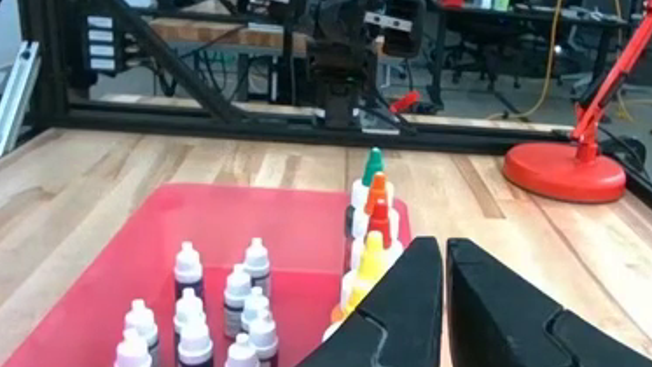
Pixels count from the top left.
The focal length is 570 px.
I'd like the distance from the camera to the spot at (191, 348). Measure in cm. 30.6 cm
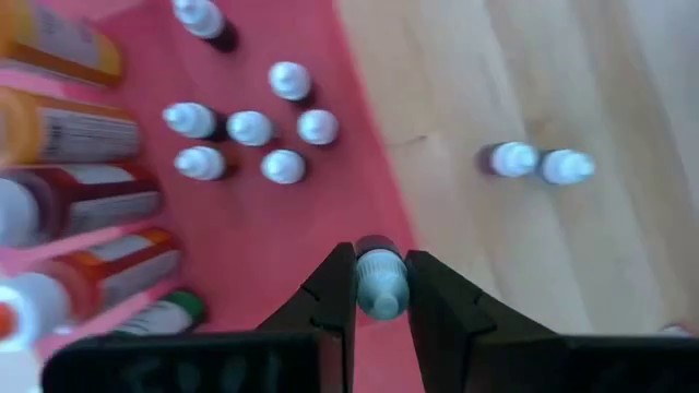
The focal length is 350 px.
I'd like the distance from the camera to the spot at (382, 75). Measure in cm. 21.2 cm
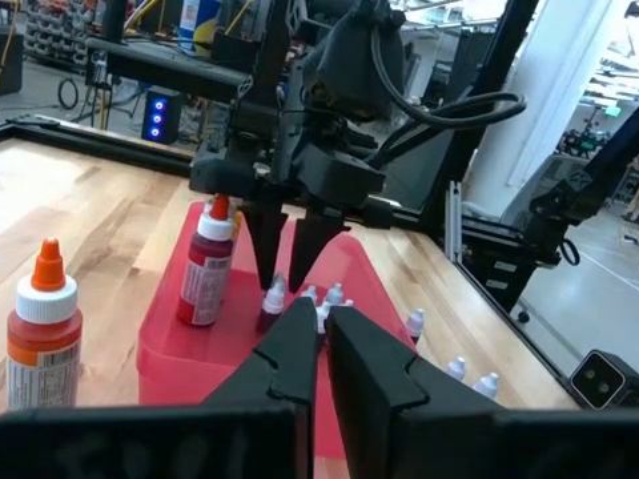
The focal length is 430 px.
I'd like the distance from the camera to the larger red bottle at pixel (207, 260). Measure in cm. 34.6 cm
